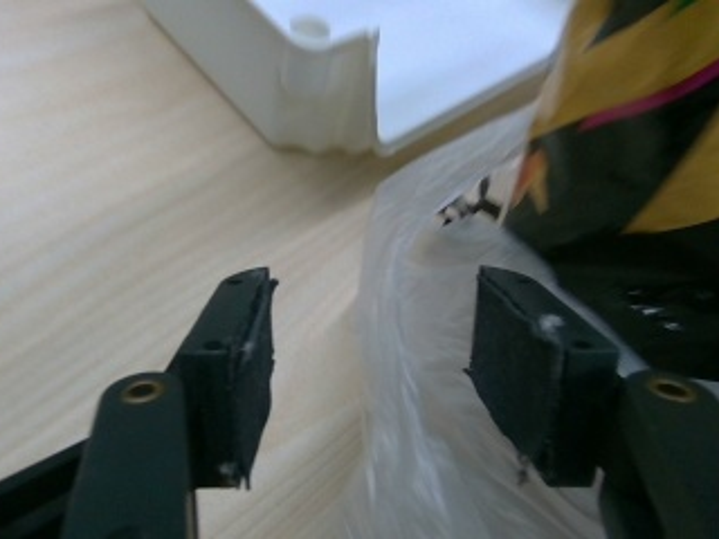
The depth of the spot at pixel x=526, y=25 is 35 cm.
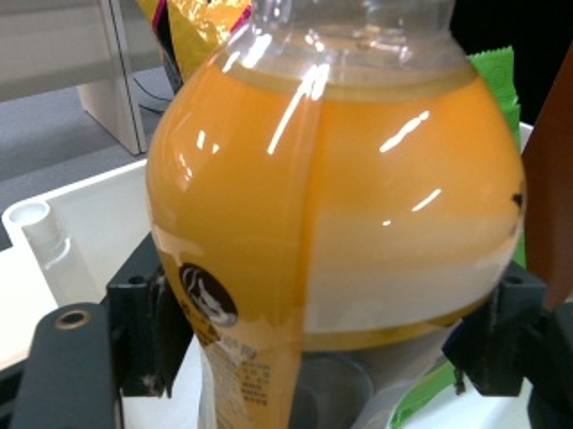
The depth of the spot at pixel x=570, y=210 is 19 cm.
